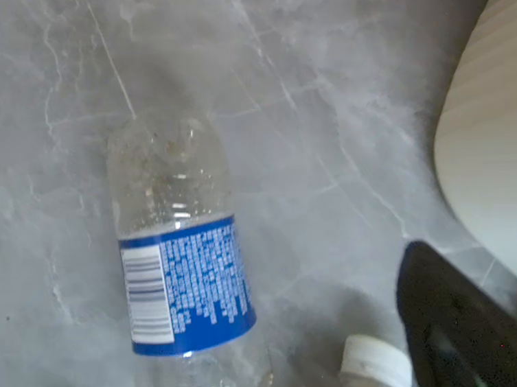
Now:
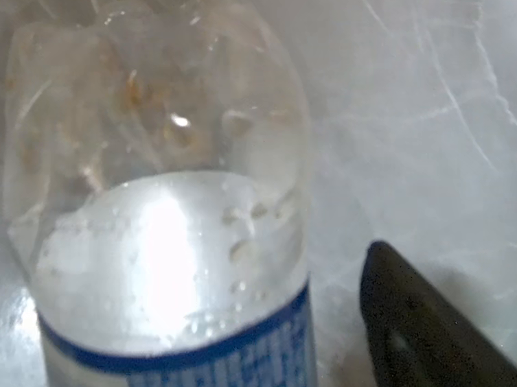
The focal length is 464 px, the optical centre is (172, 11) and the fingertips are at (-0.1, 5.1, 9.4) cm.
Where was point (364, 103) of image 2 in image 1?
[282, 184]
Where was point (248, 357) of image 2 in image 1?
[204, 238]
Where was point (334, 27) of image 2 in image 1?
[259, 143]
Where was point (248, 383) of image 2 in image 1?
[205, 249]
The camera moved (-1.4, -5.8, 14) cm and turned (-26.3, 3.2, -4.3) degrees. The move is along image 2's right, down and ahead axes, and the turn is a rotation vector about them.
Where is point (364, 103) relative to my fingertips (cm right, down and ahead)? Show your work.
Match in image 1: (282, 184)
Lens distortion: small, but non-square pixels can throw off triangulation
Depth by eye ≈ 14.2 cm
Right of the camera = (x − centre x) × depth ÷ focal length = (364 − 172) × 14.2 ÷ 464 = 5.9 cm
Down from the camera = (y − centre y) × depth ÷ focal length = (103 − 11) × 14.2 ÷ 464 = 2.8 cm
From the fingertips = (right, down, depth) − fingertips = (5.9, 2.8, 14.2) − (-0.1, 5.1, 9.4) = (6.0, -2.3, 4.8) cm
Between the fingers? no
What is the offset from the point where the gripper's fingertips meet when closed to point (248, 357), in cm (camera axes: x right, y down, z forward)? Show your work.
Match in image 1: (204, 238)
Lens distortion: small
Corrected for the turn = (204, 238) rotated by (26.3, -3.2, 4.3) degrees = (168, 10)
Disparity in y = 10 − 357 = -347 px
Pixels from centre = 10 − 11 = -1 px
Depth = (focal length × move down − pixels from centre × move ahead) ÷ disparity = (464 × (-5.8) − (-1) × 14) ÷ (-347) = (-2691.2 − (-14)) ÷ (-347) = -2677.2 ÷ (-347) = 7.7 cm
Right of the camera ≈ 1.3 cm
Down from the camera ≈ 5.4 cm
From the fingertips = (right, down, depth) − fingertips = (1.3, 5.4, 7.7) − (-0.1, 5.1, 9.4) = (1.4, 0.3, -1.7) cm
Between the fingers? yes
